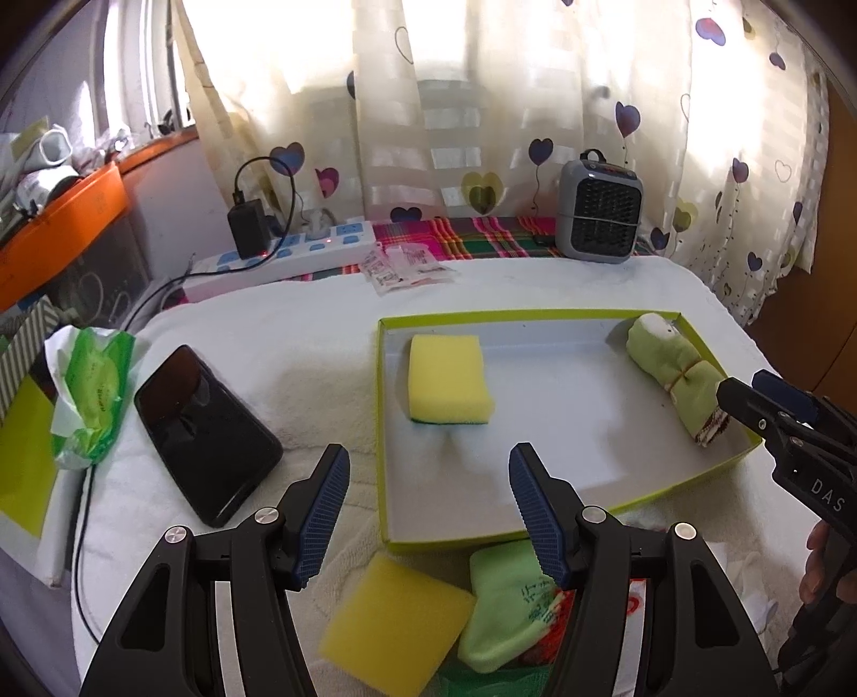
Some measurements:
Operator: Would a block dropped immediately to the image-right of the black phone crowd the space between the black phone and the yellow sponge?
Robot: yes
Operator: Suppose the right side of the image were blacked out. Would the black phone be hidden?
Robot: no
